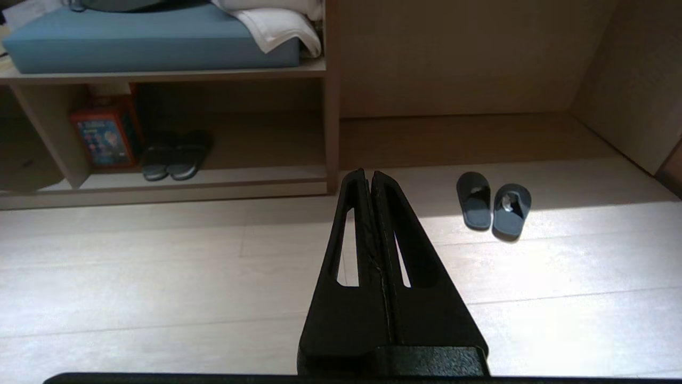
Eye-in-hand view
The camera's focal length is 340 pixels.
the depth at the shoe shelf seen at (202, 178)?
I'd say 111.6 centimetres.

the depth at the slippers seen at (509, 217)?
I'd say 107.2 centimetres.

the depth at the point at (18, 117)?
I'd say 137.7 centimetres.

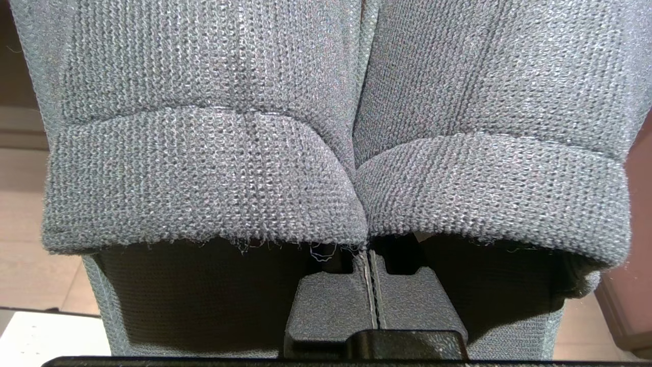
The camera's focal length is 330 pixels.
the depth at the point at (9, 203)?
I'd say 75.5 centimetres.

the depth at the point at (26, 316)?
I'd say 41.5 centimetres.

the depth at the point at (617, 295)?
I'd say 73.5 centimetres.

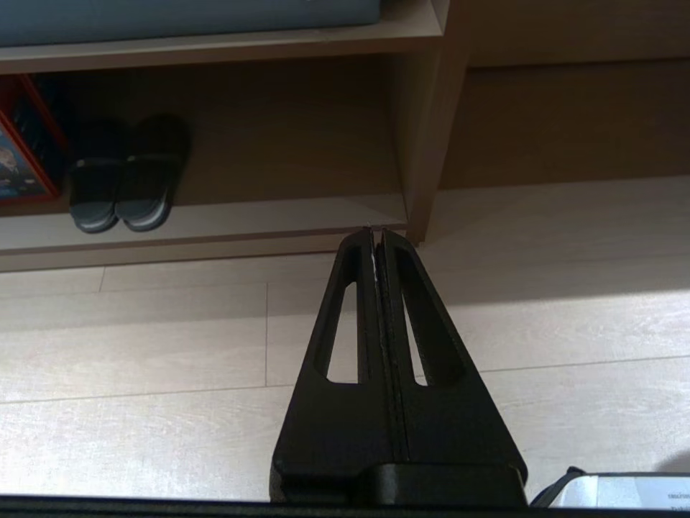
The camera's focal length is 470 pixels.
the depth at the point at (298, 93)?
I'd say 102.1 centimetres.

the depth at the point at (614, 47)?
I'd say 115.4 centimetres.

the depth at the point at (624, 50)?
I'd say 116.3 centimetres.

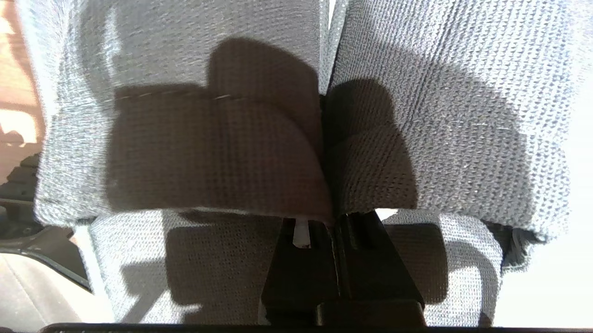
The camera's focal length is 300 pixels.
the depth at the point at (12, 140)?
I'd say 45.7 centimetres.

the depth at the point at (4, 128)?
I'd say 45.0 centimetres.

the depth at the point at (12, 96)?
I'd say 43.3 centimetres.

